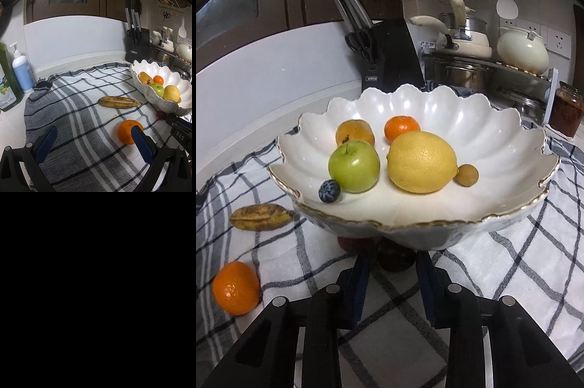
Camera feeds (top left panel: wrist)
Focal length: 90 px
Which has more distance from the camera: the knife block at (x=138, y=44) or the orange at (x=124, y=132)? knife block
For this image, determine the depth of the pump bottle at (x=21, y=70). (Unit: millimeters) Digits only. 207
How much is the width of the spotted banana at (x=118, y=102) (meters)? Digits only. 0.029
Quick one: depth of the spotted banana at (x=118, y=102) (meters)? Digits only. 0.201
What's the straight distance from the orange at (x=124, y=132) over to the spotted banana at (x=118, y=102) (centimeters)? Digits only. 8.3
